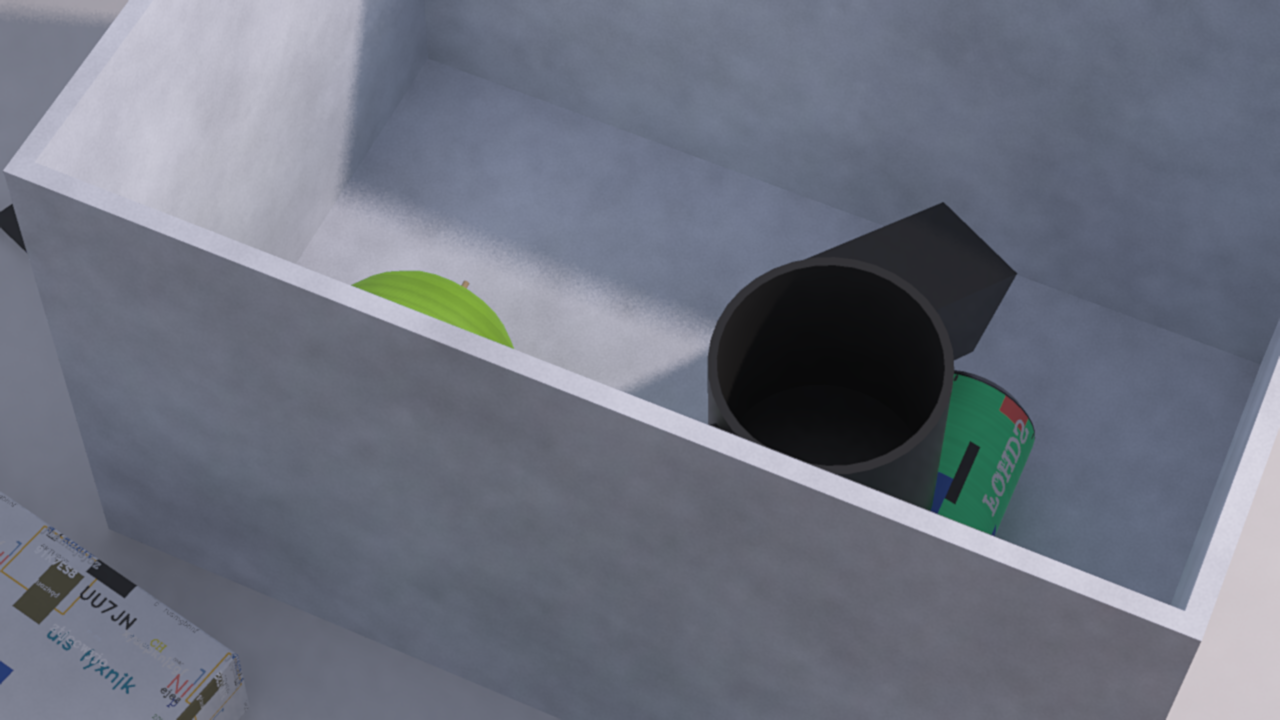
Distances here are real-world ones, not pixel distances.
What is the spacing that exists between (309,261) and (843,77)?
0.23 metres

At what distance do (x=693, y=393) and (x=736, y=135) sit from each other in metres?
0.11

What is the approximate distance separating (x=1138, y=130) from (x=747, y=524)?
0.27 meters

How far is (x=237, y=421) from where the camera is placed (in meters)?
0.85

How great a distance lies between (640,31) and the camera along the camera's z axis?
40.11 inches

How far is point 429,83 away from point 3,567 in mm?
292

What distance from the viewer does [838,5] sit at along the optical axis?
0.96m

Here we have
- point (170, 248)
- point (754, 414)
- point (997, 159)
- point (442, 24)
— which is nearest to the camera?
point (170, 248)

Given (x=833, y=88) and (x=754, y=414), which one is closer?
(x=754, y=414)

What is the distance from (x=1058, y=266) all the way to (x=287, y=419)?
1.123 feet

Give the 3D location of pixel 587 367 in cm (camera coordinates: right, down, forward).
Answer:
(-2.1, 0.3, 101.0)

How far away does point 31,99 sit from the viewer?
107.9 centimetres

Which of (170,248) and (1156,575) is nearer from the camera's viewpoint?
(170,248)

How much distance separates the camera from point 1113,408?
3.299ft

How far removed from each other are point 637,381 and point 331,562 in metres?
0.16

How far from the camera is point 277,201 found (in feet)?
3.25

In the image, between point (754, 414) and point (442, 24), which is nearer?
point (754, 414)

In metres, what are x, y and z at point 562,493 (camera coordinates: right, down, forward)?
(-0.024, 0.041, 0.795)

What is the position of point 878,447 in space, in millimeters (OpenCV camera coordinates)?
(84, 31, 907)

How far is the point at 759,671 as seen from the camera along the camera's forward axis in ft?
2.73

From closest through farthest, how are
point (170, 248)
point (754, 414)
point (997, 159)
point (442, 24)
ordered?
point (170, 248) < point (754, 414) < point (997, 159) < point (442, 24)

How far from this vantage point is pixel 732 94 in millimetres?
1025

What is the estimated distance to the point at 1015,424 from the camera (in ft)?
3.11
